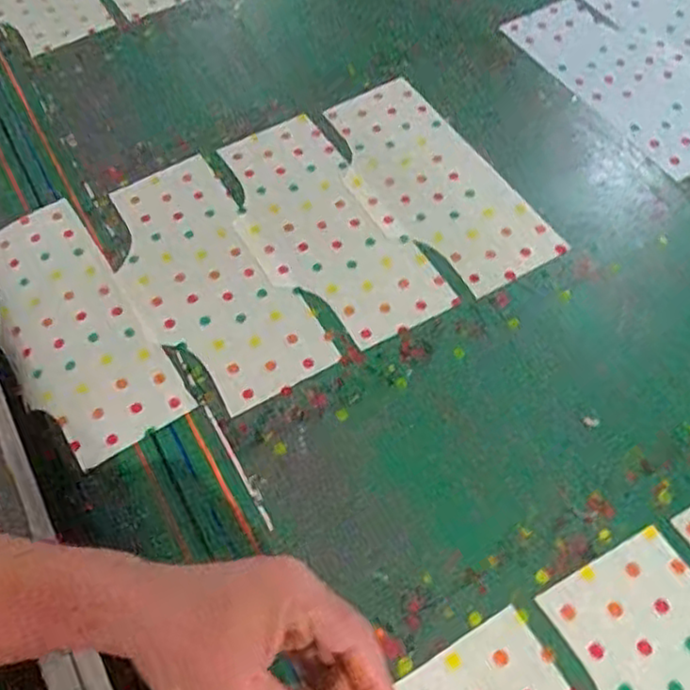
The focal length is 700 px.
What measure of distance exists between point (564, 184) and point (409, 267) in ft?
0.615

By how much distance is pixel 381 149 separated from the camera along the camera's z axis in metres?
0.735

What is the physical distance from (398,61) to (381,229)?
21.08 inches

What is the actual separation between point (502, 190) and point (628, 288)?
0.513ft

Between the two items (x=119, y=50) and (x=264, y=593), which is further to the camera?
(x=119, y=50)

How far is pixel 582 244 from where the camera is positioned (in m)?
0.661

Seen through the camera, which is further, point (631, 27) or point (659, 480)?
point (631, 27)

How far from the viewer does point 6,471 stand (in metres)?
0.574

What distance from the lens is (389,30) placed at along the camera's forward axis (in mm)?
1055

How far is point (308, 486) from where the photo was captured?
0.533m

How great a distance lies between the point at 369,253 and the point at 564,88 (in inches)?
12.28

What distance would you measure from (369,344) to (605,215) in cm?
27.0

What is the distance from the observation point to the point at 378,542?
20.05 inches

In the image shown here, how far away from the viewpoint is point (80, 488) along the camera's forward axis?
0.554 meters

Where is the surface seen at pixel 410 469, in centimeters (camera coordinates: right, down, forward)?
(5.1, 9.6, 53.9)

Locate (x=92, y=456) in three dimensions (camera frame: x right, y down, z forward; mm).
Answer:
(-205, 90, 559)

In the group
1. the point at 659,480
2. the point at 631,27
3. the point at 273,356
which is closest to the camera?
the point at 659,480

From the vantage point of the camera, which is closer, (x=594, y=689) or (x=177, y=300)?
(x=594, y=689)

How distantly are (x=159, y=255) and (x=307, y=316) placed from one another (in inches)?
6.49

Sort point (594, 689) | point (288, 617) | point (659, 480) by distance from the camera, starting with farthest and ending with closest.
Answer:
point (659, 480)
point (594, 689)
point (288, 617)

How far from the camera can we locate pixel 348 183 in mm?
705

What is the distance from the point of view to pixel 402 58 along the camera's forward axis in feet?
3.599

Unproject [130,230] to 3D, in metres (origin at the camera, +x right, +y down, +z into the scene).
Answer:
(-0.211, -0.113, 0.684)
